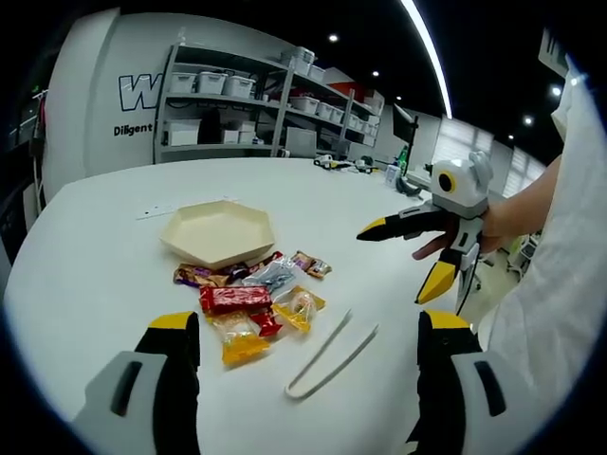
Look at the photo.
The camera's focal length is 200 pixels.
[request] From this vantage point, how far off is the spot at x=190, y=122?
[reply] 167.4cm
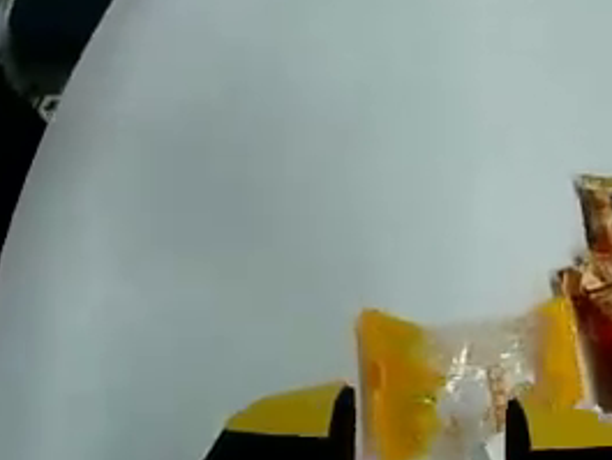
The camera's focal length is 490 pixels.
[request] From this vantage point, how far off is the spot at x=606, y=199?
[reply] 16.0cm
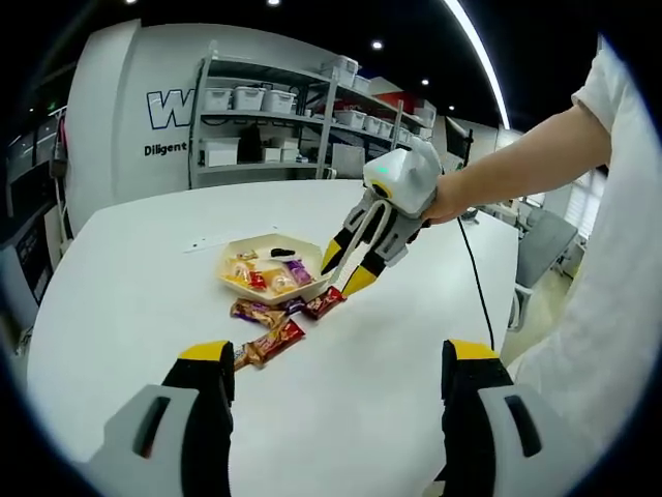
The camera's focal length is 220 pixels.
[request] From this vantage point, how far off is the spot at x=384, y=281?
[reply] 44.4cm
